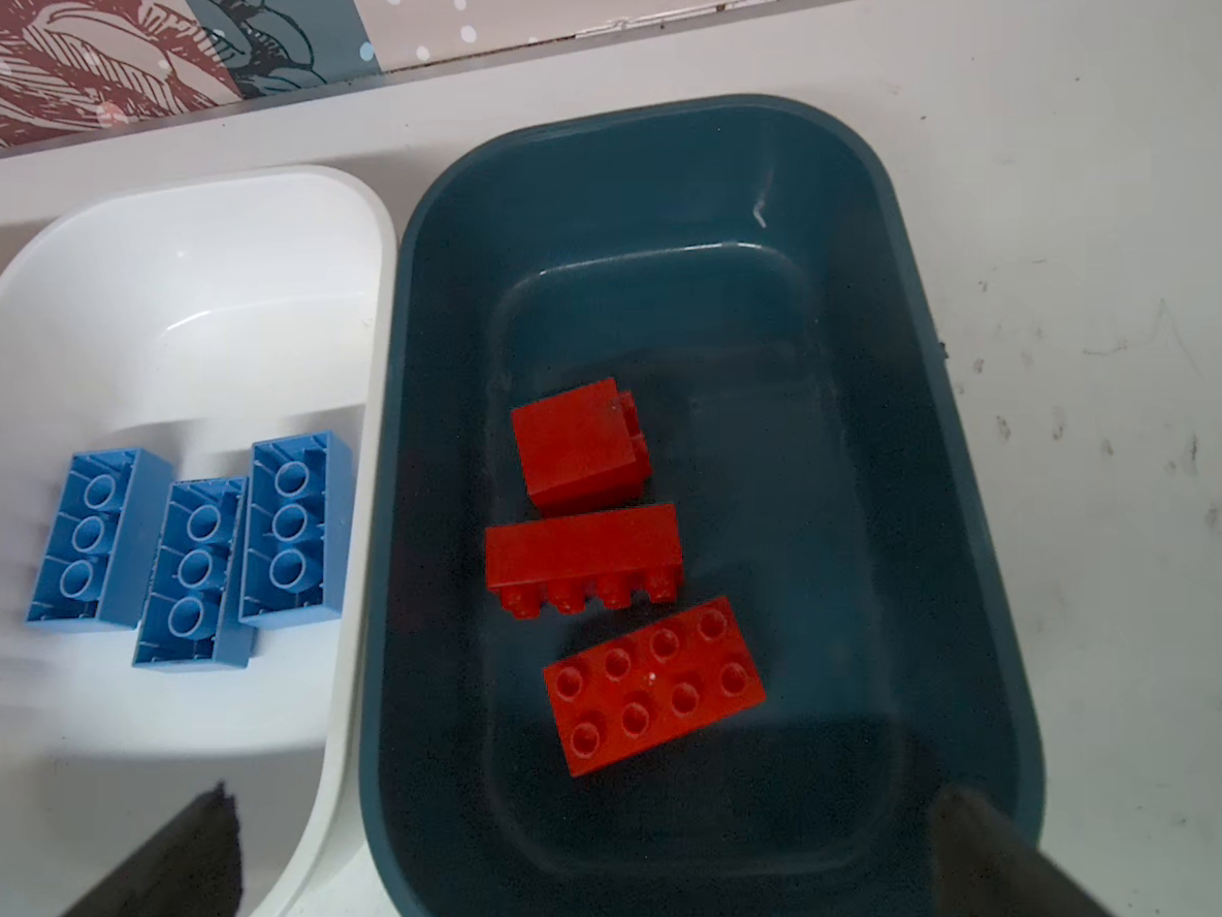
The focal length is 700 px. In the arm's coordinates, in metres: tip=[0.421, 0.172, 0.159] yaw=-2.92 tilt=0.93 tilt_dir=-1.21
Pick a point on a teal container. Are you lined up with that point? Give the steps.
Teal container: pixel (675, 250)
Going straight down, the gripper lands at: (663, 803)
Offset right in the image ≈ 0.017 m
Offset up in the image ≈ 0.194 m
Image right, in the arm's axes = (cos(yaw), sin(yaw)) = (cos(-2.92), sin(-2.92)) = (-0.976, -0.220)
Image up, in the arm's axes = (-sin(yaw), cos(yaw)) = (0.220, -0.976)
Move = offset right * image right + offset up * image up = 0.017 * (-0.976, -0.220) + 0.194 * (0.220, -0.976) = (0.026, -0.193) m
Target = tip + move = (0.421, 0.172) + (0.026, -0.193) = (0.447, -0.021) m
Distance to move = sqrt(0.026^2 + (-0.193)^2) = 0.195 m
Lined up (within 0.02 m)? 0.195 >= 0.02, so no
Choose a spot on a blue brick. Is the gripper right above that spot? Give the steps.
Blue brick: pixel (90, 586)
Going straight down, the gripper lands at: (663, 803)
Offset right in the image ≈ -0.205 m
Offset up in the image ≈ 0.069 m
Image right, in the arm's axes = (cos(yaw), sin(yaw)) = (cos(-2.92), sin(-2.92)) = (-0.976, -0.220)
Image up, in the arm's axes = (-sin(yaw), cos(yaw)) = (0.220, -0.976)
Move = offset right * image right + offset up * image up = -0.205 * (-0.976, -0.220) + 0.069 * (0.220, -0.976) = (0.215, -0.022) m
Target = tip + move = (0.421, 0.172) + (0.215, -0.022) = (0.636, 0.150) m
Distance to move = sqrt(0.215^2 + (-0.022)^2) = 0.216 m
Lined up (within 0.02 m)? 0.216 >= 0.02, so no
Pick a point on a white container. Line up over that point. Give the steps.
White container: pixel (187, 319)
Going straight down, the gripper lands at: (663, 803)
Offset right in the image ≈ -0.204 m
Offset up in the image ≈ 0.185 m
Image right, in the arm's axes = (cos(yaw), sin(yaw)) = (cos(-2.92), sin(-2.92)) = (-0.976, -0.220)
Image up, in the arm's axes = (-sin(yaw), cos(yaw)) = (0.220, -0.976)
Move = offset right * image right + offset up * image up = -0.204 * (-0.976, -0.220) + 0.185 * (0.220, -0.976) = (0.240, -0.136) m
Target = tip + move = (0.421, 0.172) + (0.240, -0.136) = (0.661, 0.036) m
Distance to move = sqrt(0.240^2 + (-0.136)^2) = 0.276 m
Already lined up (within 0.02 m)? 0.276 >= 0.02, so no
